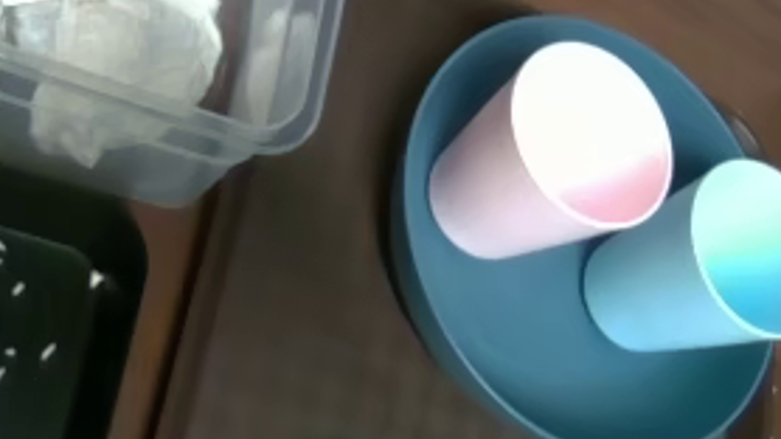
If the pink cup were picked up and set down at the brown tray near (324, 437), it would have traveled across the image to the left.
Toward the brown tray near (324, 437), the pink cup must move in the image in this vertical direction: down.
